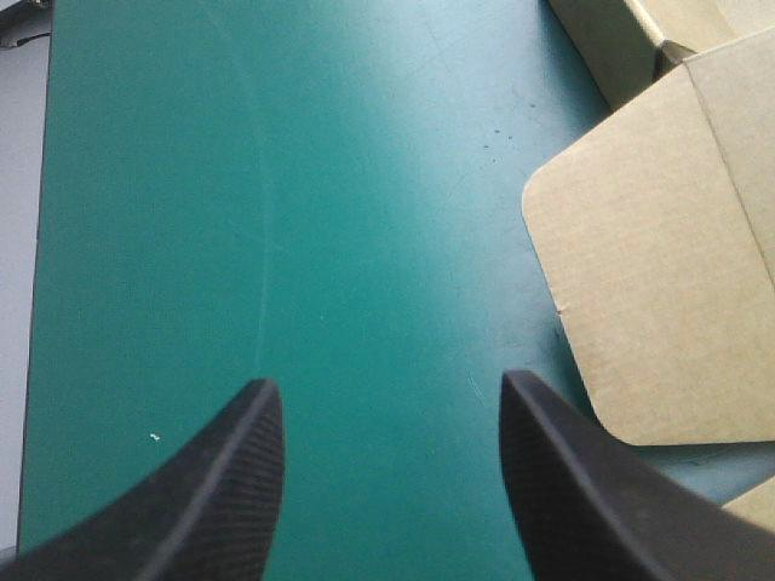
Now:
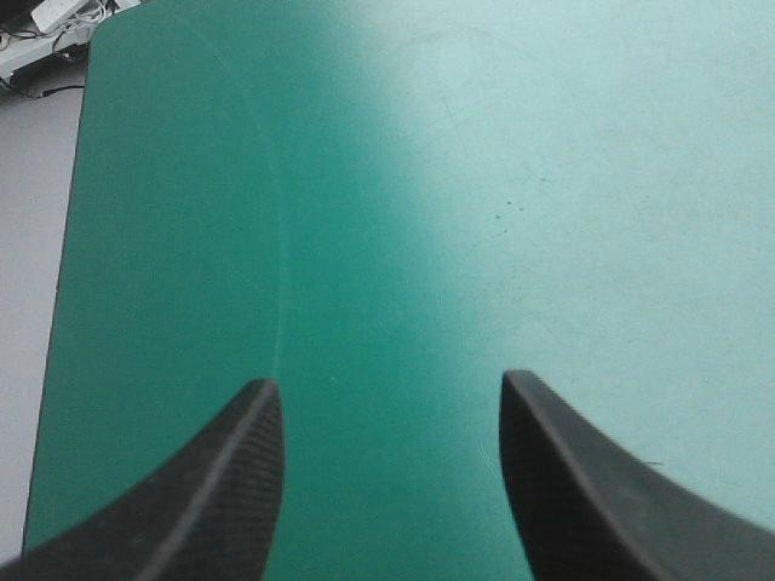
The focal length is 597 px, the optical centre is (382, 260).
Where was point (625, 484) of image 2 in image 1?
on the gripper
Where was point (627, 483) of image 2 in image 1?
on the gripper
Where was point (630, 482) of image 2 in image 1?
on the gripper
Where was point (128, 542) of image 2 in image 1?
on the gripper
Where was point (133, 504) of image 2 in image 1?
on the gripper
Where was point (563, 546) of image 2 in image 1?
on the gripper
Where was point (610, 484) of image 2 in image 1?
on the gripper
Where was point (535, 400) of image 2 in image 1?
on the gripper
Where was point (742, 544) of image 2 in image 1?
on the gripper
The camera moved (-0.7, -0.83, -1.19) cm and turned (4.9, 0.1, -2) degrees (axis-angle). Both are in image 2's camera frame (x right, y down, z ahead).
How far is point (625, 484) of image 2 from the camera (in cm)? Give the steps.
Match in image 1: it moves with the camera, so can't triangulate
Depth by eye ≈ 7.6 cm
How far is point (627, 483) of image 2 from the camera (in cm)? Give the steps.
Match in image 1: it moves with the camera, so can't triangulate
Depth by eye ≈ 7.7 cm
